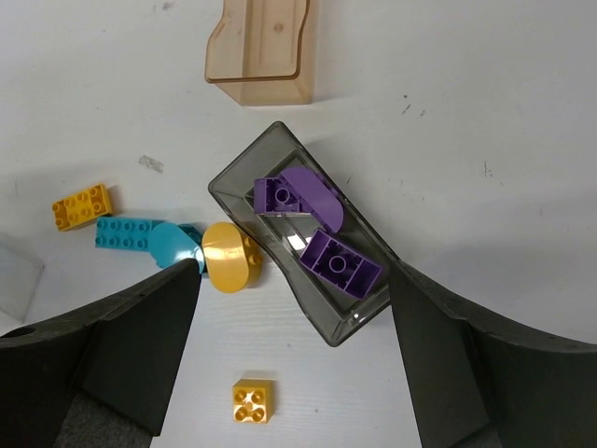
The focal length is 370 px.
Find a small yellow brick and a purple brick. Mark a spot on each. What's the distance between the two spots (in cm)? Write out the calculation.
Small yellow brick: at (252, 394), depth ≈ 32.0 cm
Purple brick: at (326, 257), depth ≈ 29.6 cm
Offset in the image plane ≈ 13.9 cm
Depth offset = 32.0 − 29.6 = 2.4 cm
Distance = √(offset in the image plane² + depth offset²) = √(13.9² + 2.4²) = 14.1 cm
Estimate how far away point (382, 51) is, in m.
0.331
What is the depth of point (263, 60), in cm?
35.5
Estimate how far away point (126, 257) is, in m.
0.377
